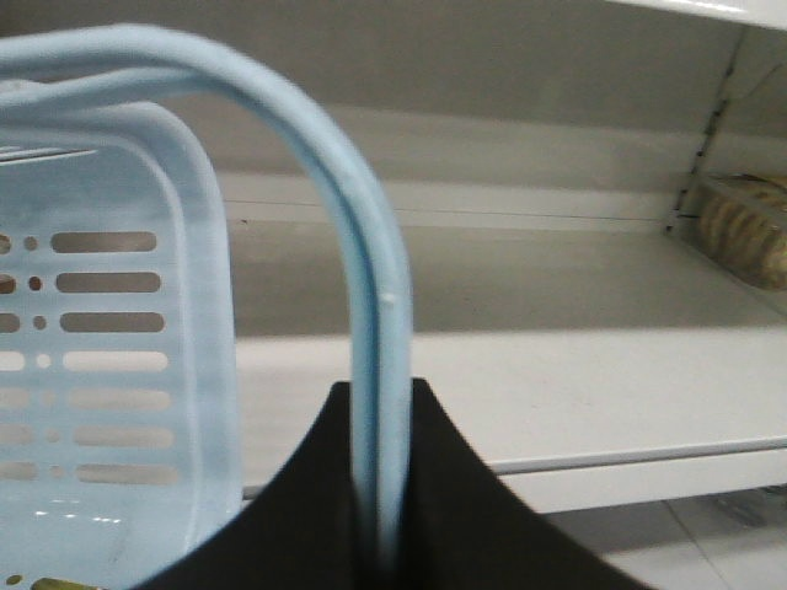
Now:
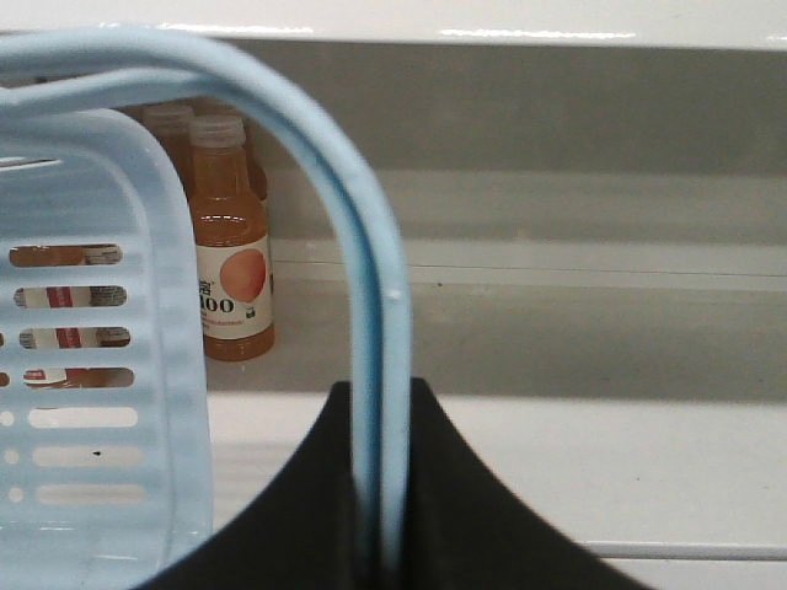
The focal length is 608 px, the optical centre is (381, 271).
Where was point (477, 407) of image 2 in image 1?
[279, 350]
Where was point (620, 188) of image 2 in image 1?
[423, 130]
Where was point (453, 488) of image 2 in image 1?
on the gripper
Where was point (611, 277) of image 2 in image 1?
[414, 216]
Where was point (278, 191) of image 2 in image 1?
hidden
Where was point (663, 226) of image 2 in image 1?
[461, 169]
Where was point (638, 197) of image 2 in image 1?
[439, 139]
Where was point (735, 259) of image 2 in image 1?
[521, 201]
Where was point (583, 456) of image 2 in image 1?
hidden
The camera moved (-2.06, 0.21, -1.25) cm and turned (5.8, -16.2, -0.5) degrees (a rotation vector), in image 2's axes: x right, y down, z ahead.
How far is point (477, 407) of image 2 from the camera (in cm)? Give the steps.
Match in image 1: (279, 350)
Lens distortion: small
With the camera's turn undone = (279, 350) rotated by (-5.8, 16.2, 0.5) degrees = (451, 413)
Parallax in x = 451 − 477 = -26 px
Pixels from centre = 451 − 381 = 70 px
Depth = (focal length × move right − pixels from centre × move ahead) ÷ parallax = (608 × (-2.06) − 70 × (-1.25)) ÷ (-26) = (-1252.48 − (-87.5)) ÷ (-26) = -1164.98 ÷ (-26) = 44.8 cm
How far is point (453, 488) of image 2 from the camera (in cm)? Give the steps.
Match in image 1: it moves with the camera, so can't triangulate
Depth ≈ 7.8 cm
